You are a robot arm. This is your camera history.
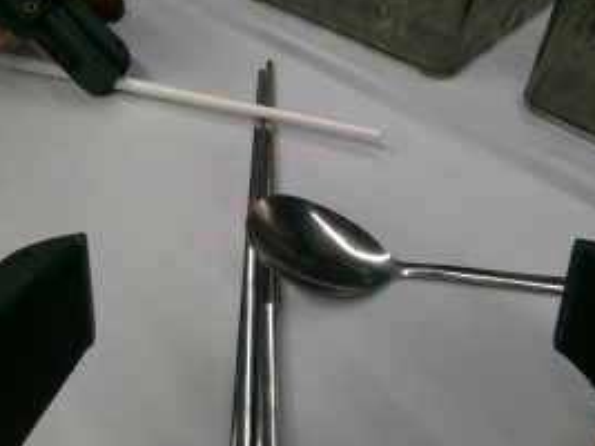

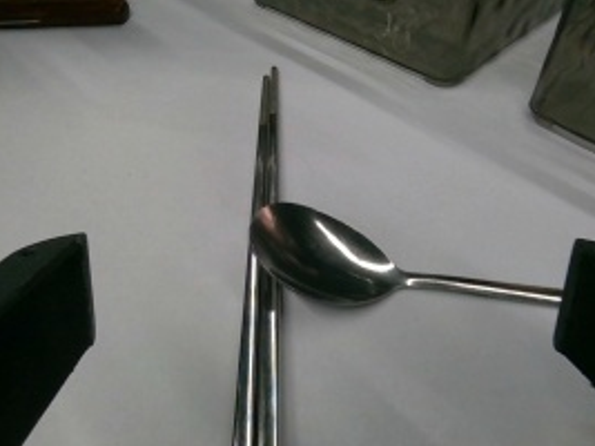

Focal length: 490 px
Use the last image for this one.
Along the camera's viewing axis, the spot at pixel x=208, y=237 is 7 inches out.
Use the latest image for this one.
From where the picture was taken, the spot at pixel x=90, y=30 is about 12 inches away.
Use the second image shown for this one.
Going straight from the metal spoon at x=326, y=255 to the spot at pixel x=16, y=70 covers 9 inches.
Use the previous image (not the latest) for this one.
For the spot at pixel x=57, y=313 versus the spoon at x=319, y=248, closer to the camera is the spot at pixel x=57, y=313.
